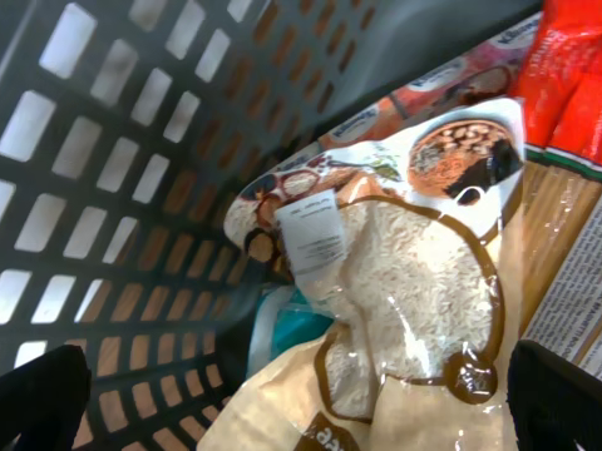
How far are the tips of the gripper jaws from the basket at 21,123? about 133 millimeters
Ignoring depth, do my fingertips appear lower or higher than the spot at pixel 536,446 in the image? higher
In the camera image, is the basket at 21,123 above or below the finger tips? above
